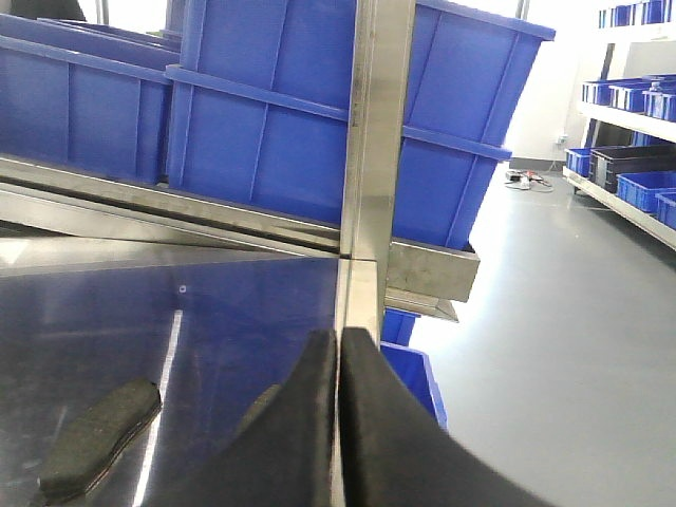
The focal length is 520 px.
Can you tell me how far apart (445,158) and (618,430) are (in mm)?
1500

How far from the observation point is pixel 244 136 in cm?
72.0

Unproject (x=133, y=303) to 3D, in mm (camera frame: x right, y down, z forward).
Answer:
(-202, 66, 518)

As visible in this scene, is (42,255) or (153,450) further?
(42,255)

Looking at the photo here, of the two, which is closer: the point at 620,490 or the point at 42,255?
the point at 42,255

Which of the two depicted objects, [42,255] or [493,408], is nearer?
[42,255]

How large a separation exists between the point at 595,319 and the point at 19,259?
2502 millimetres

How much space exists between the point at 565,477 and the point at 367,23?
148.5 cm

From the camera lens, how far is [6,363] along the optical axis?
411mm

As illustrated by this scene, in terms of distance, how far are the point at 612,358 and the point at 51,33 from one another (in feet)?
7.328

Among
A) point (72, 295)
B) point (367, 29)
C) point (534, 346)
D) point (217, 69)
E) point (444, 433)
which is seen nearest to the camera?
point (444, 433)

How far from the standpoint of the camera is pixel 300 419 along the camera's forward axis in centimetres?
7.9

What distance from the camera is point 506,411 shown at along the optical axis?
71.31 inches

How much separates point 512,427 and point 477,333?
1.964 feet

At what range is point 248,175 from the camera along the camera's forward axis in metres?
0.740

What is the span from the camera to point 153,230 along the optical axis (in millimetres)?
672

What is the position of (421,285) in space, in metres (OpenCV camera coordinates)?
(0.119, 0.070, 0.741)

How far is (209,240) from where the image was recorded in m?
0.678

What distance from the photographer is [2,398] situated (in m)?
0.373

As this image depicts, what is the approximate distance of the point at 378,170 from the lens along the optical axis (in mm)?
635

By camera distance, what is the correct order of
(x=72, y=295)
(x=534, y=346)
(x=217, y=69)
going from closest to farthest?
(x=72, y=295) < (x=217, y=69) < (x=534, y=346)

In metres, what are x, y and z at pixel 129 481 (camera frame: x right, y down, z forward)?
(-0.124, 0.145, 0.312)

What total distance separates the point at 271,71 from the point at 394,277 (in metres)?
0.326
